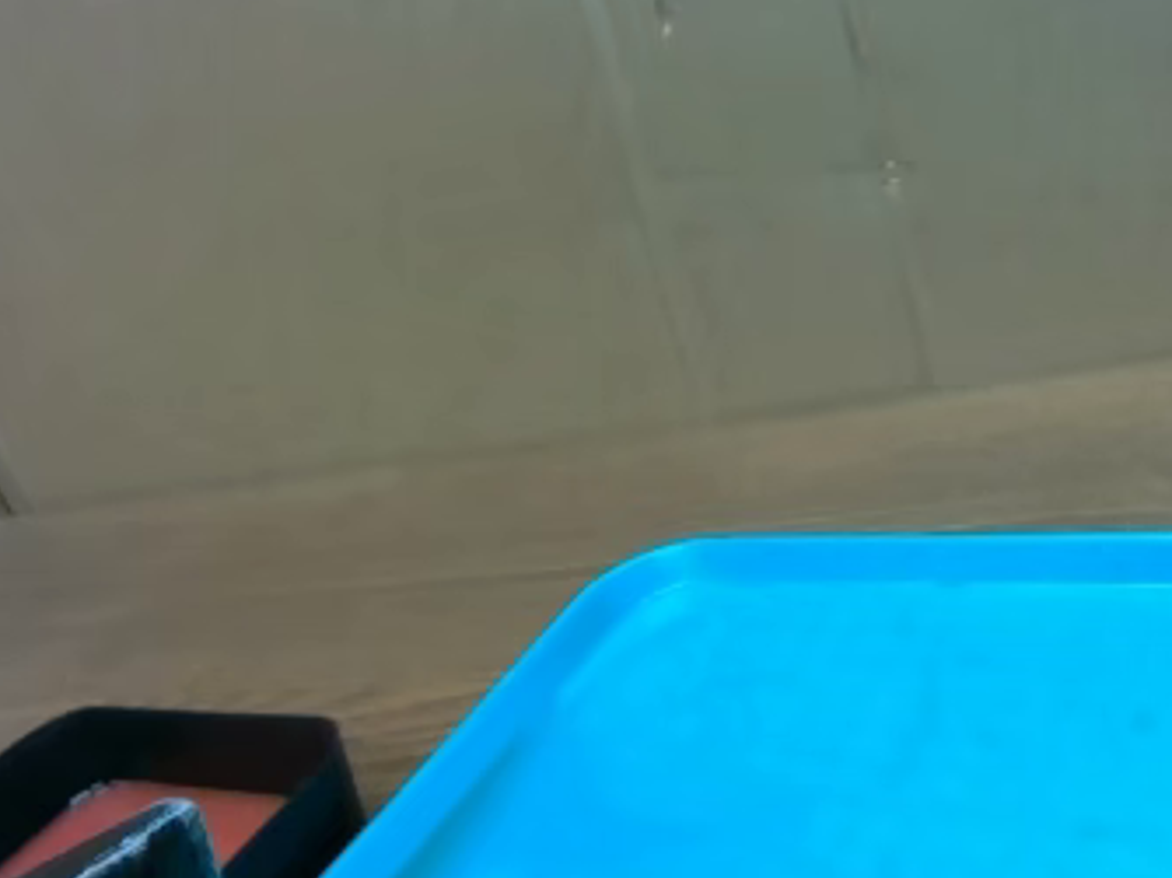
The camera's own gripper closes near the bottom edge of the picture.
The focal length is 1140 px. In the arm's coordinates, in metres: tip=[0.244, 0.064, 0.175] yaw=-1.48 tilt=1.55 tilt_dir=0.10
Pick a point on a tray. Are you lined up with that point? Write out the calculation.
Tray: at (862, 816)
Where the gripper would land if it went straight down: below the picture
Offset right in the picture ~ -0.020 m
Offset up in the picture ~ 0.200 m
Picture right, in the arm's axes = (cos(yaw), sin(yaw)) = (cos(-1.48), sin(-1.48)) = (0.091, -0.996)
Picture up, in the arm's axes = (-sin(yaw), cos(yaw)) = (0.996, 0.091)
Move = offset right * picture right + offset up * picture up = -0.020 * (0.091, -0.996) + 0.200 * (0.996, 0.091) = (0.197, 0.038) m
Target = tip + move = (0.244, 0.064) + (0.197, 0.038) = (0.441, 0.102) m
Length of the move = sqrt(0.197**2 + 0.038**2) = 0.201 m
Lined up (within 0.02 m)? 0.201 >= 0.02, so no
